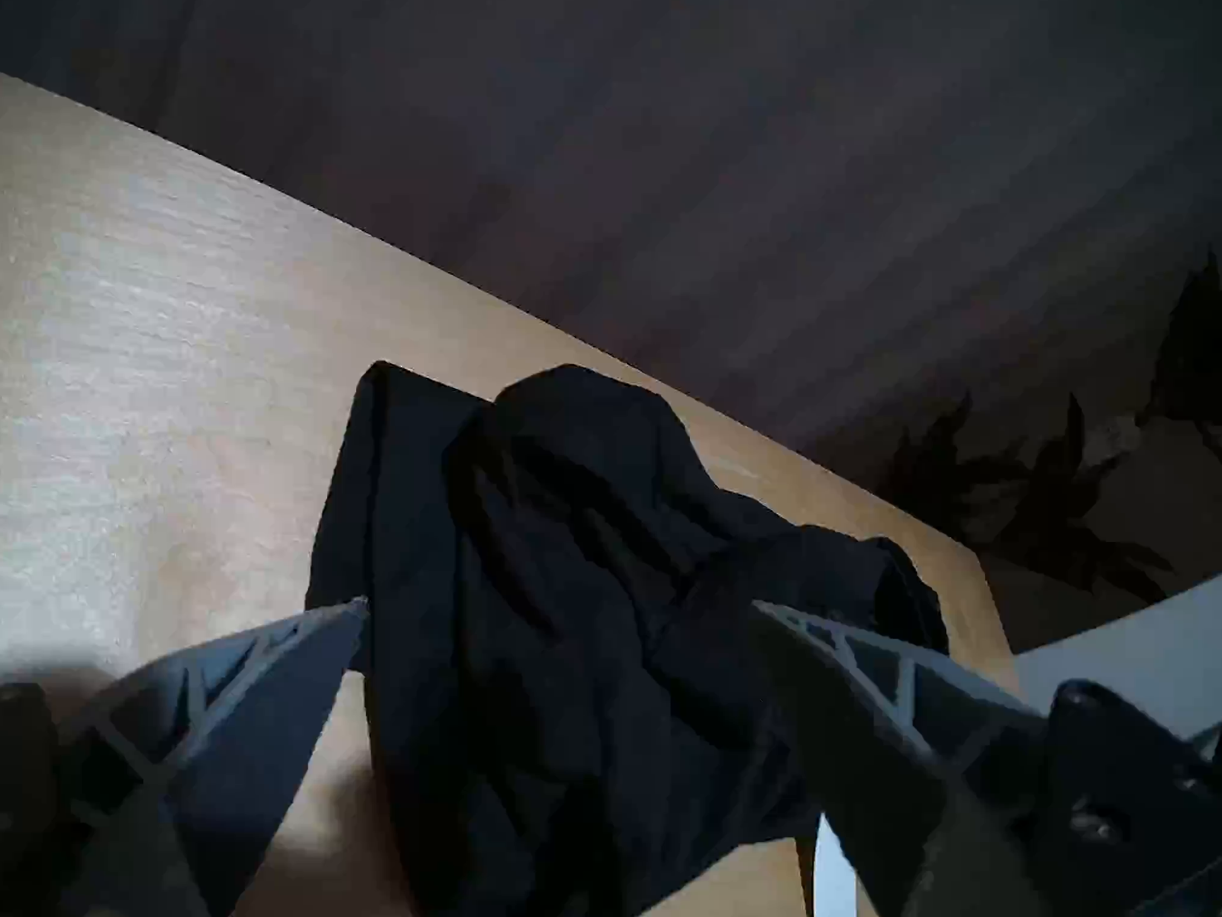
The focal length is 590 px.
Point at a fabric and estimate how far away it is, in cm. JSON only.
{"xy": [576, 740], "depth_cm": 17.6}
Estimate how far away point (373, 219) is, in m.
0.876
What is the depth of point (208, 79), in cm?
65.2
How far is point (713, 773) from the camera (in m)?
0.248
